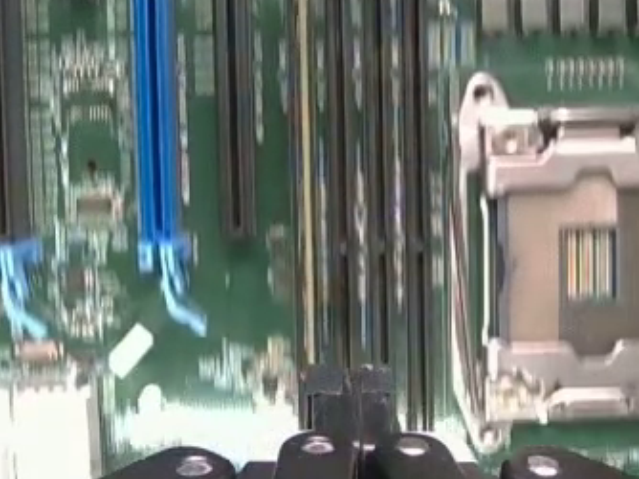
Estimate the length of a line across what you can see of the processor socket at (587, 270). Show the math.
Physical span ≈ 8.4 cm
Edge pixels: (584, 109), (591, 418)
Span in pixels = √((591 − 584)² + (418 − 109)²) = 309 px
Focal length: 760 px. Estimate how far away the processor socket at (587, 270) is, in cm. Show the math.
Depth = focal length × physical span / span in pixels = 760 × 8.4 / 309 = 20.7 cm
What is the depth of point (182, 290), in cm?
20.5
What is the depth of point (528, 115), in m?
0.20
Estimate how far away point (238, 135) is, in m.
0.20
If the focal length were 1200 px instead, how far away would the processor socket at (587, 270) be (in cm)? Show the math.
Depth = focal length × physical span / span in pixels = 1200 × 8.4 / 309 = 32.6 cm
